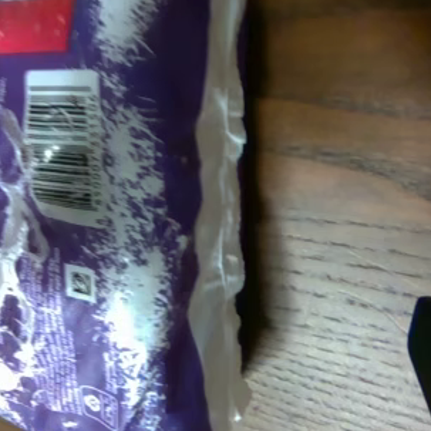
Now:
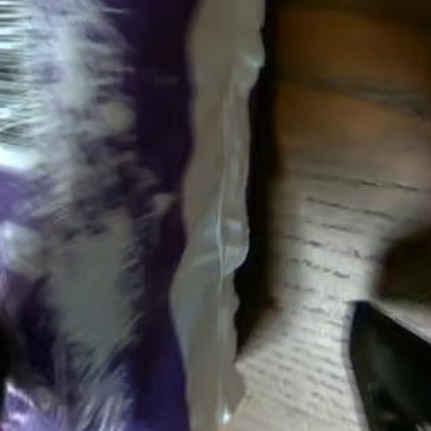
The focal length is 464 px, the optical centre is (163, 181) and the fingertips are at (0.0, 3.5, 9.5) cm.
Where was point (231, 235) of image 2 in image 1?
[230, 266]
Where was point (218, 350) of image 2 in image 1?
[226, 359]
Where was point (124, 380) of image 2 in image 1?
[158, 380]
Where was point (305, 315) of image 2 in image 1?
[295, 331]
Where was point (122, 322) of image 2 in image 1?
[156, 332]
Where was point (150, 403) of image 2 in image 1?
[180, 397]
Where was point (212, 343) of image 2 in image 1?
[222, 353]
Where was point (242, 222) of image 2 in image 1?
[238, 256]
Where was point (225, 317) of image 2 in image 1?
[230, 333]
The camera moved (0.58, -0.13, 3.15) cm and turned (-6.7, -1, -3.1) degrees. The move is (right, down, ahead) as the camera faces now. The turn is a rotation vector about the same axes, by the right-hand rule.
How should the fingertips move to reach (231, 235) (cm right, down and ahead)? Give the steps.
In image 1: (230, 266)
Lens distortion: small
With the camera's turn undone = (230, 266) rotated by (6.7, 1, 3.1) degrees = (234, 215)
Disparity in y = 215 - 235 = -20 px
Pixels from centre = 215 - 181 = 34 px
Depth = (focal length * move down - pixels from centre * move ahead) / disparity = (464 * (-0.13) - 34 * 3.15) / (-20) = (-60.32 - 107.1) / (-20) = -167.42 / (-20) = 8.4 cm
Right of the camera = (x - centre x) * depth / focal length = (231 - 163) * 8.4 / 464 = 1.2 cm
Down from the camera = (y - centre y) * depth / focal length = (235 - 181) * 8.4 / 464 = 1.0 cm
From the fingertips = (right, down, depth) - fingertips = (1.2, 1.0, 8.4) - (0.0, 3.5, 9.5) = (1.2, -2.5, -1.1) cm
Would closing now pinch that exact spot? no
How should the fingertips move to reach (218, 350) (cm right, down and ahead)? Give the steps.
In image 1: (226, 359)
Lens distortion: small
With the camera's turn undone = (226, 359) rotated by (6.7, 1, 3.1) degrees = (224, 303)
Disparity in y = 303 - 350 = -47 px
Pixels from centre = 303 - 181 = 122 px
Depth = (focal length * move down - pixels from centre * move ahead) / disparity = (464 * (-0.13) - 122 * 3.15) / (-47) = (-60.32 - 384.3) / (-47) = -444.62 / (-47) = 9.5 cm
Right of the camera = (x - centre x) * depth / focal length = (218 - 163) * 9.5 / 464 = 1.1 cm
Down from the camera = (y - centre y) * depth / focal length = (350 - 181) * 9.5 / 464 = 3.5 cm
From the fingertips = (right, down, depth) - fingertips = (1.1, 3.5, 9.5) - (0.0, 3.5, 9.5) = (1.1, 0.0, 0.0) cm
Would closing now pinch that exact spot? yes
